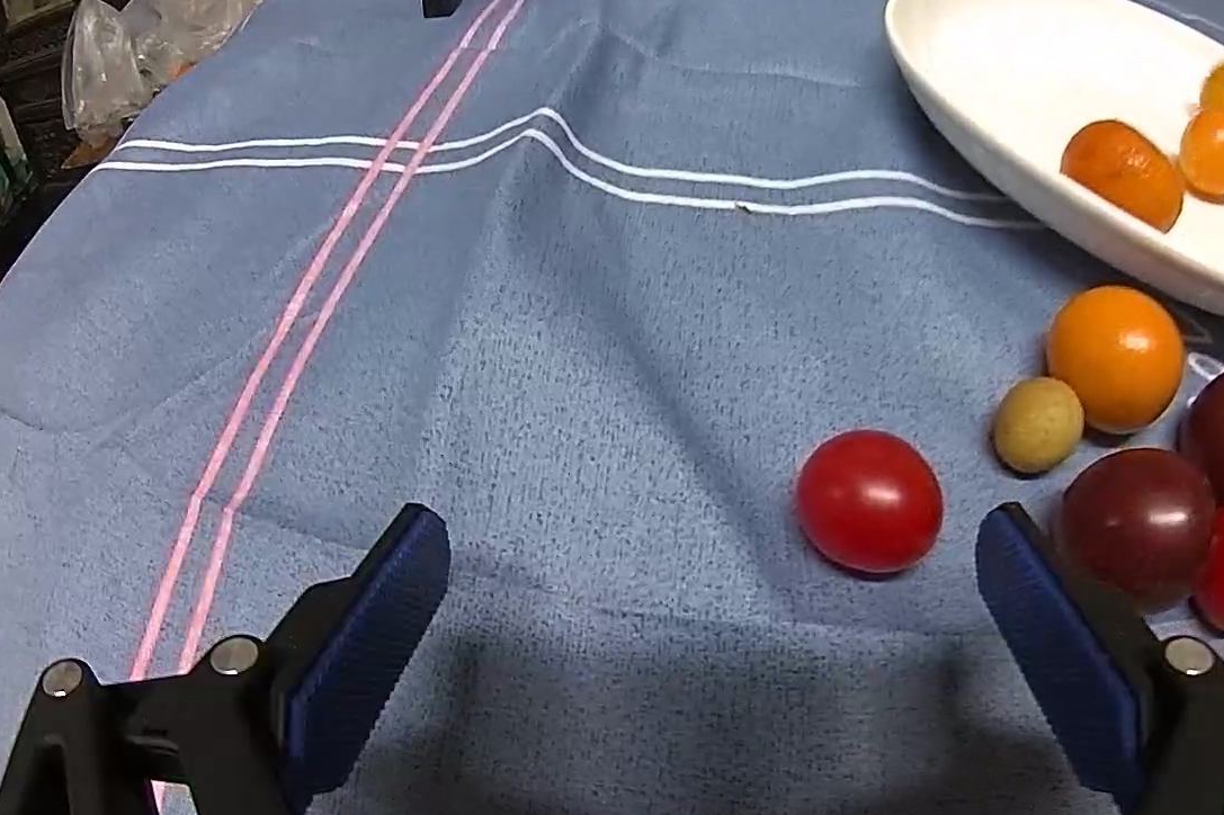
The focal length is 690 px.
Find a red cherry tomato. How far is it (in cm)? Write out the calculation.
Pixel: (865, 492)
Edges: (795, 502), (943, 502)
Apparent span = 943 - 795 = 148 px
True span ≈ 3.0 cm
Depth = focal length · true span / apparent span = 690 · 3.0 / 148 = 14.0 cm
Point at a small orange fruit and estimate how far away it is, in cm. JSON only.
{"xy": [1115, 350], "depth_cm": 14.8}
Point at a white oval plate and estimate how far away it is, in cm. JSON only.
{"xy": [1009, 61], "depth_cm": 28.8}
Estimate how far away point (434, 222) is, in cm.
20.4
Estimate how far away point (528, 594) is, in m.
0.131
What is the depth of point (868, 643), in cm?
12.7
